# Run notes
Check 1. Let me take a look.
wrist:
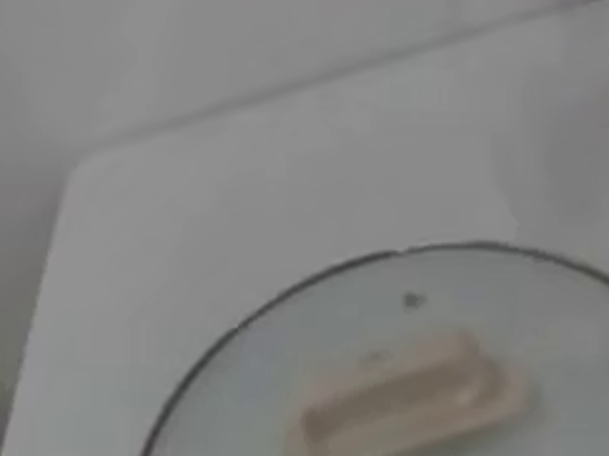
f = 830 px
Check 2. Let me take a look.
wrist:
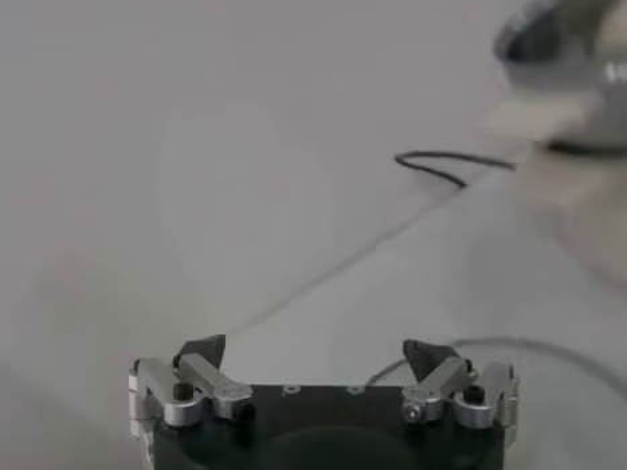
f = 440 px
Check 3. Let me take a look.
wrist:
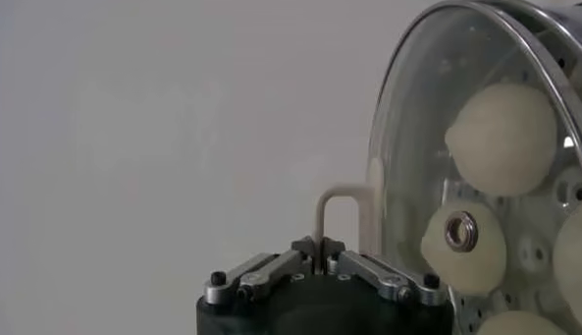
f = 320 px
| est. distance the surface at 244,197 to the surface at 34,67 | 40 cm. |
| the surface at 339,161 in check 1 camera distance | 58 cm. |
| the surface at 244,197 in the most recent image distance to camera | 51 cm. |
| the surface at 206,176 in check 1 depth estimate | 62 cm. |
